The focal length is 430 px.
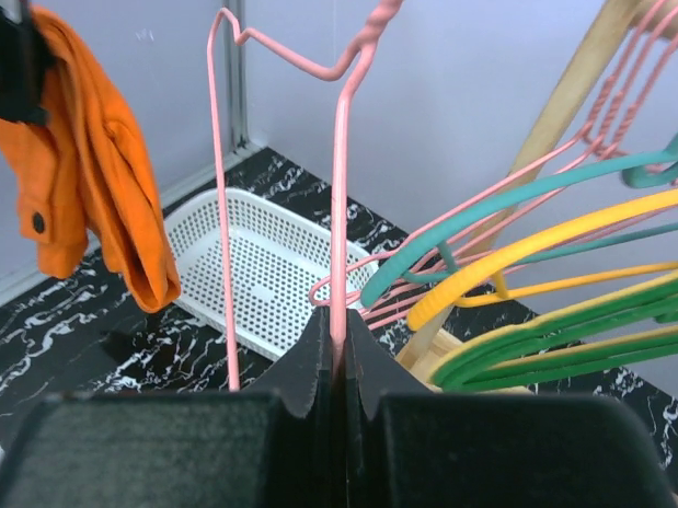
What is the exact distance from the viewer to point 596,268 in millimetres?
675

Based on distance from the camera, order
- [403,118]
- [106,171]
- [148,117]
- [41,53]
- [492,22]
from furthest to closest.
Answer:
[148,117], [403,118], [492,22], [106,171], [41,53]

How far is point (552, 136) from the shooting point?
287 mm

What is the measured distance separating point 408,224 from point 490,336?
2.068 ft

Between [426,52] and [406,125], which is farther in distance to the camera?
[406,125]

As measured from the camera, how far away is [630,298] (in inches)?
9.97

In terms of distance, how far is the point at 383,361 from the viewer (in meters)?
0.09

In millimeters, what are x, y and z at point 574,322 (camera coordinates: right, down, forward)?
(141, 41, 253)

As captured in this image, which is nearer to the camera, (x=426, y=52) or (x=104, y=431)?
(x=104, y=431)

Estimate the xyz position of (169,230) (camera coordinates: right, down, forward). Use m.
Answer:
(-0.277, -0.038, 0.701)

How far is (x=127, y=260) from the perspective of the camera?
1.243 feet

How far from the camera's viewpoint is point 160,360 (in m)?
0.63

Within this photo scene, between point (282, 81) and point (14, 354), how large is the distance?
2.118 feet

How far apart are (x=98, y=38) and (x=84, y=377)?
499mm

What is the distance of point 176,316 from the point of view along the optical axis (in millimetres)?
685

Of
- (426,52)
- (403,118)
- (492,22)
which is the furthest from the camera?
(403,118)

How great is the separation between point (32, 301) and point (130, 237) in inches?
16.76

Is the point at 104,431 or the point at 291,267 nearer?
the point at 104,431

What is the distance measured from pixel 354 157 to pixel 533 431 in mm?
849

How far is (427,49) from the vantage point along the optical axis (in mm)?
636

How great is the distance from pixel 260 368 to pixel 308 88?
1.715 ft

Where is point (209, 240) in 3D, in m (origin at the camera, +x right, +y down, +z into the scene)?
(-0.236, -0.025, 0.785)

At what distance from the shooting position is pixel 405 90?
2.285 ft
